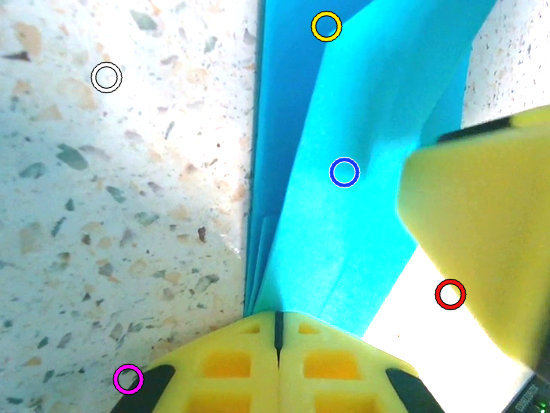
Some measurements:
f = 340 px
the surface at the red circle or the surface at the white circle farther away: the surface at the red circle
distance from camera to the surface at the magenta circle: 2.8 inches
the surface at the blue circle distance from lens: 3.6 inches
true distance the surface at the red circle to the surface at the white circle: 6.8 inches
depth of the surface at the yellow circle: 3.1 inches
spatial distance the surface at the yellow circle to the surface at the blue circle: 1.4 inches
